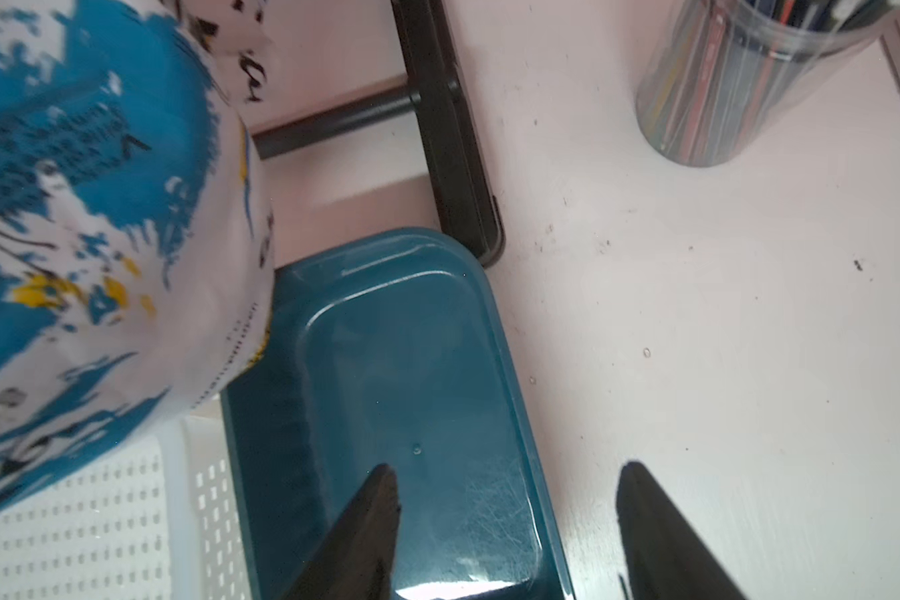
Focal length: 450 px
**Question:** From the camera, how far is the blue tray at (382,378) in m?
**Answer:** 0.311

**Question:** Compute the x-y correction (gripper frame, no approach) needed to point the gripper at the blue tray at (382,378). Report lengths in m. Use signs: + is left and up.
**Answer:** (+0.087, -0.134)

